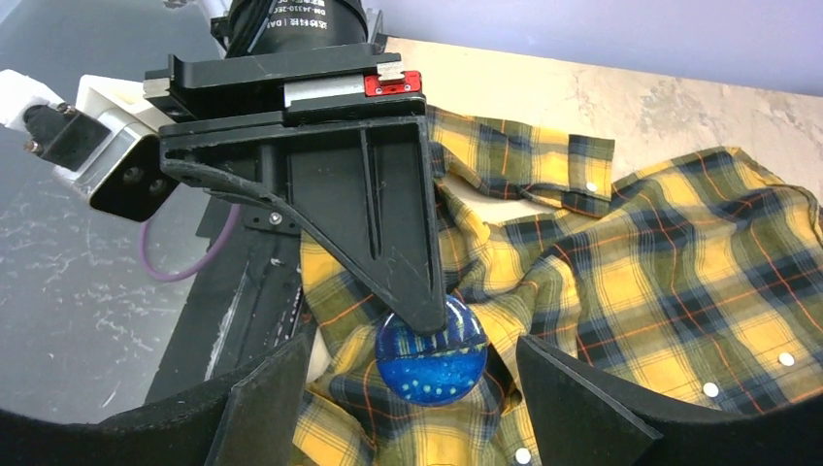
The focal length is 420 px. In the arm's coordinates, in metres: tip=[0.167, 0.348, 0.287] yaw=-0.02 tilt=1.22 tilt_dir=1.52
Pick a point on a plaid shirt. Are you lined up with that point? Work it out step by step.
Plaid shirt: at (661, 279)
Where the gripper would land if it went straight down: (409, 354)
Offset right in the image ≈ 0.290 m
Offset up in the image ≈ 0.135 m
Image right, in the arm's axes = (cos(yaw), sin(yaw)) = (cos(-0.02), sin(-0.02)) = (1.000, -0.020)
Image up, in the arm's axes = (-sin(yaw), cos(yaw)) = (0.020, 1.000)
Move = offset right × image right + offset up × image up = 0.290 × (1.000, -0.020) + 0.135 × (0.020, 1.000) = (0.293, 0.129) m
Goal = tip + move = (0.167, 0.348) + (0.293, 0.129) = (0.460, 0.477) m
Length of the move = √(0.293² + 0.129²) = 0.320 m
Lined up (within 0.02 m)? 0.320 ≥ 0.02, so no
